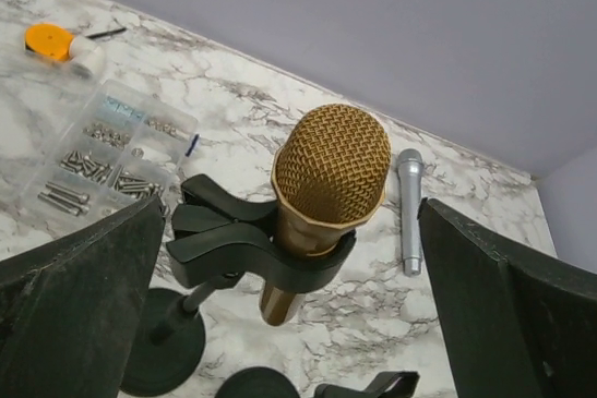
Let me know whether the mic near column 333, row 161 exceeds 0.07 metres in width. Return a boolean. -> False
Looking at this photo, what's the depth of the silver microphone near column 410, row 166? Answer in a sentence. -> Seen from the camera, the silver microphone near column 410, row 166 lies at a depth of 0.765 metres.
